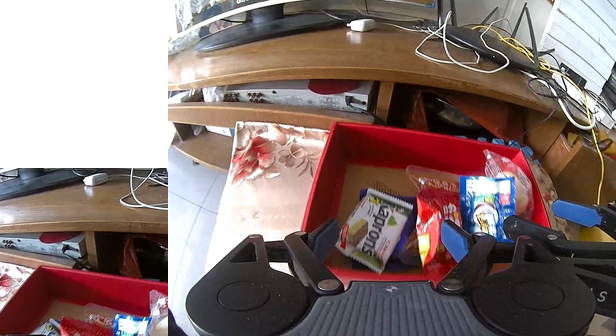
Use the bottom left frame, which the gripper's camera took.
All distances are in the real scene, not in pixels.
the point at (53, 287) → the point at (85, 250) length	10 centimeters.
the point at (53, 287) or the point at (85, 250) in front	The point at (53, 287).
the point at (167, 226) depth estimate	28 centimeters.
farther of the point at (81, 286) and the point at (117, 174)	The point at (117, 174).
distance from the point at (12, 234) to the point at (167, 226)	39 centimeters.
